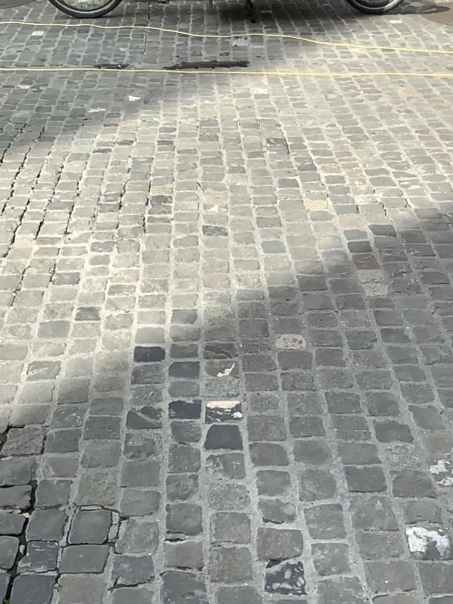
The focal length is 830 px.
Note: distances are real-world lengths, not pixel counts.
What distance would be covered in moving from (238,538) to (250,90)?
134 inches

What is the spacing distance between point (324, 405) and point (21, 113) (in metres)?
2.96

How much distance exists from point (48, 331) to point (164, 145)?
1.66 metres

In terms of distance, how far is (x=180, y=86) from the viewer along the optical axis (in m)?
4.92

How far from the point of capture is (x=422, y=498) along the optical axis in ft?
6.54

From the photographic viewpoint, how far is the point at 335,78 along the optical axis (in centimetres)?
498

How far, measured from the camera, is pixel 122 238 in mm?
3181

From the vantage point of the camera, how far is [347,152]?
12.9 ft

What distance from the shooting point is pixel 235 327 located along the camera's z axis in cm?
264

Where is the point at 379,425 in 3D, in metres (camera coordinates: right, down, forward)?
(0.41, 0.33, 2.23)

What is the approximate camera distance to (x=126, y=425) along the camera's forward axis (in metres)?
2.24

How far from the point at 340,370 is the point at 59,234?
4.39 ft

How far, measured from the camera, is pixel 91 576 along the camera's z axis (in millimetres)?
1788

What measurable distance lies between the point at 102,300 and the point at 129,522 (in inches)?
40.6

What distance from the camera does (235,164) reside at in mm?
3808

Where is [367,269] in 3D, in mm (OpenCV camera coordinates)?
(501, -115, 2960)

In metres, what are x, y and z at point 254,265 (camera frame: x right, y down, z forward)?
(0.10, -0.13, 2.99)
